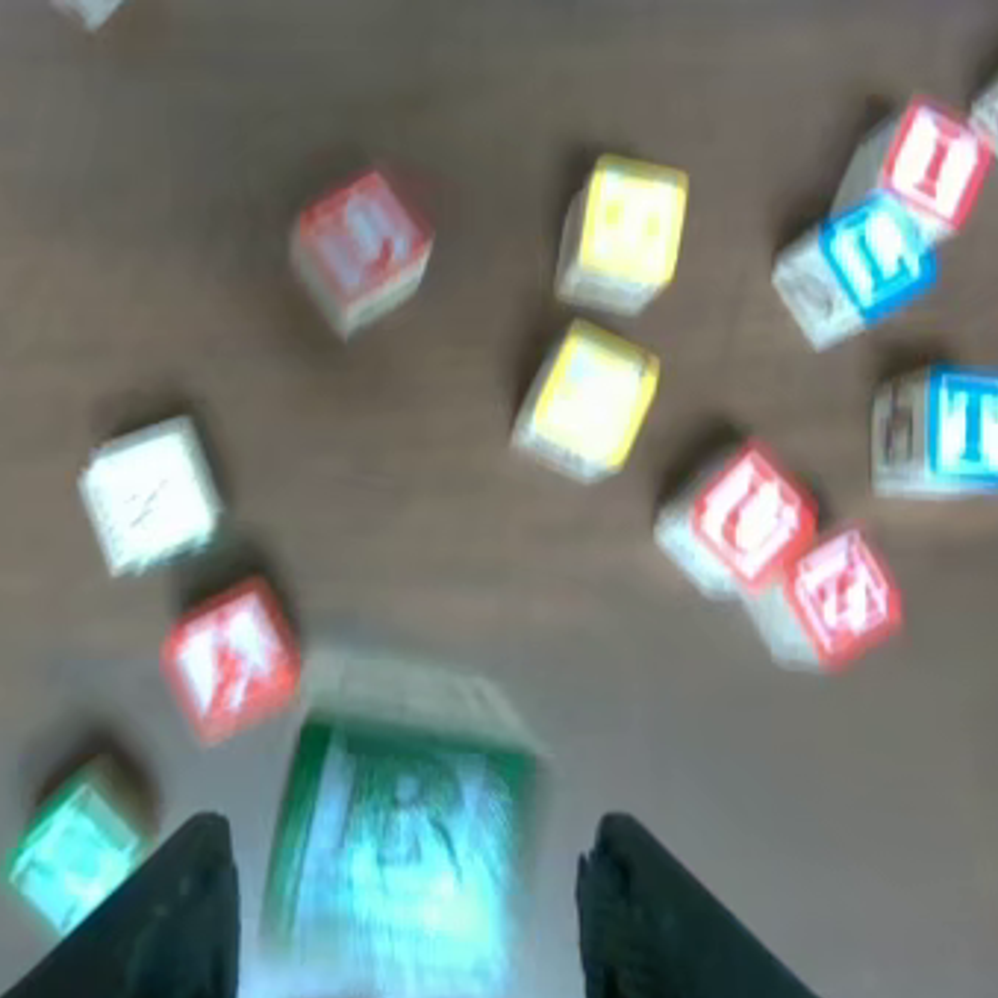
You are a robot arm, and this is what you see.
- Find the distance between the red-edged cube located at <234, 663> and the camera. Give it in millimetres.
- approximately 264 mm
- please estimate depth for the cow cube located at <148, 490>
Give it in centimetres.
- approximately 26.4 cm
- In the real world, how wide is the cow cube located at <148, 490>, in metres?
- approximately 0.035 m
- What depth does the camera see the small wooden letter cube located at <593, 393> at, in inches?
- approximately 10.9 in
